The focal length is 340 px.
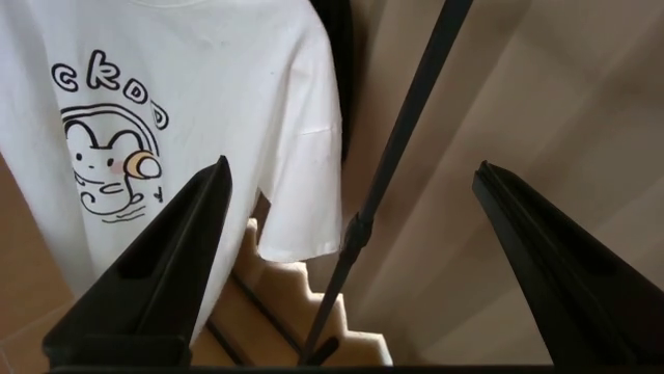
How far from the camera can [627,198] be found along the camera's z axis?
44.8cm

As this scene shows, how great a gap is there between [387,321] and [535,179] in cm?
72.5

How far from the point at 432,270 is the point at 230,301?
655 mm

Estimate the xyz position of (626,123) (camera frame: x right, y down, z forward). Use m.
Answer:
(0.363, -0.083, 0.402)

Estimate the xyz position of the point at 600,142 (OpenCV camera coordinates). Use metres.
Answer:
(0.355, -0.063, 0.432)

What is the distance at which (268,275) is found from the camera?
1172 millimetres

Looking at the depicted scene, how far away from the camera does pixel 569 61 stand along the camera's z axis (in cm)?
39.9

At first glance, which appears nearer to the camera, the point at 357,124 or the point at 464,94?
the point at 464,94

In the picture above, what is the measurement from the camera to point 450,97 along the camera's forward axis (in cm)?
53.2

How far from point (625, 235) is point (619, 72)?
246 mm

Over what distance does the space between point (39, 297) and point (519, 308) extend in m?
1.356

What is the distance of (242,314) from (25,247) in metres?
0.793

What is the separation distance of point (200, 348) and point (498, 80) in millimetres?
1034

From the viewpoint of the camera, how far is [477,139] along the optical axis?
542mm

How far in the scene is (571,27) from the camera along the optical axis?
1.242 feet

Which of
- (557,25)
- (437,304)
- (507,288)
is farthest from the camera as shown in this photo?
(437,304)

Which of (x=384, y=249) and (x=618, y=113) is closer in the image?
(x=618, y=113)

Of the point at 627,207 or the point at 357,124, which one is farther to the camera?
the point at 357,124

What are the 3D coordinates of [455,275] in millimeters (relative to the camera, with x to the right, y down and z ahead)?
(291, 198, 771)

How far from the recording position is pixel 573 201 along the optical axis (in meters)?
0.501

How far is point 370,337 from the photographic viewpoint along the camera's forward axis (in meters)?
1.145

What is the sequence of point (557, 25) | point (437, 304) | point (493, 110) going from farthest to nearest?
point (437, 304) > point (493, 110) > point (557, 25)

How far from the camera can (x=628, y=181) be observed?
0.435m
